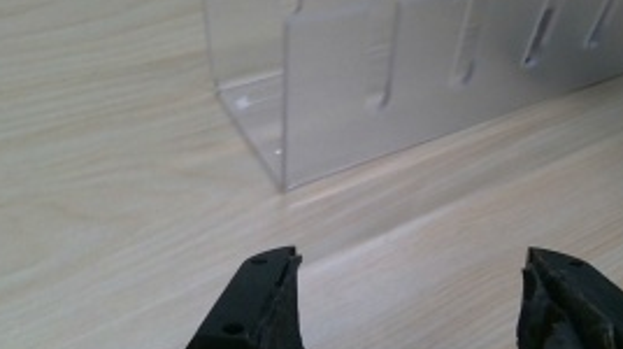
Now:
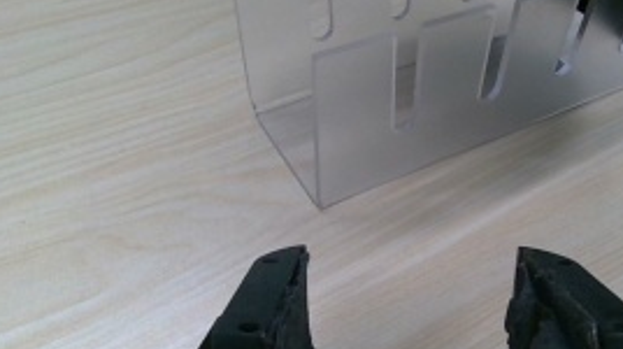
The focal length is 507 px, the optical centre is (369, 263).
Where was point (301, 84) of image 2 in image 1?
[265, 60]
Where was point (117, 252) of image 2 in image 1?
[59, 221]
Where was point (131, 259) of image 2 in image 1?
[74, 229]
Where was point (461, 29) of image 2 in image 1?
[434, 6]
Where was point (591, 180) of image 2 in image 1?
[553, 173]
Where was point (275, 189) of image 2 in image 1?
[234, 165]
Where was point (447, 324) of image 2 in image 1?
[408, 308]
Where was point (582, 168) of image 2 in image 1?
[545, 161]
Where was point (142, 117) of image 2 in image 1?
[93, 82]
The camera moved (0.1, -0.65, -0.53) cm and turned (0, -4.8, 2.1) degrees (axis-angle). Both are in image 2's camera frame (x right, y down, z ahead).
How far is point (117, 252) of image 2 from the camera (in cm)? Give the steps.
Match in image 1: (59, 221)
Lens distortion: small
With the camera's turn undone = (59, 221) rotated by (0, 4.8, -2.1) degrees = (113, 233)
Parallax in y = 233 - 252 = -19 px
Pixels from centre = 233 - 263 = -30 px
Depth = (focal length * move down - pixels from centre * move ahead) / parallax = (507 * (-0.65) - (-30) * (-0.53)) / (-19) = (-329.55 - 15.9) / (-19) = -345.45 / (-19) = 18.2 cm
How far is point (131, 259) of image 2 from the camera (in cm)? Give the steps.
Match in image 1: (74, 229)
Lens distortion: small
With the camera's turn undone = (74, 229) rotated by (0, 4.8, -2.1) degrees = (127, 240)
Parallax in y = 240 - 259 = -19 px
Pixels from centre = 240 - 263 = -23 px
Depth = (focal length * move down - pixels from centre * move ahead) / parallax = (507 * (-0.65) - (-23) * (-0.53)) / (-19) = (-329.55 - 12.19) / (-19) = -341.74 / (-19) = 18.0 cm
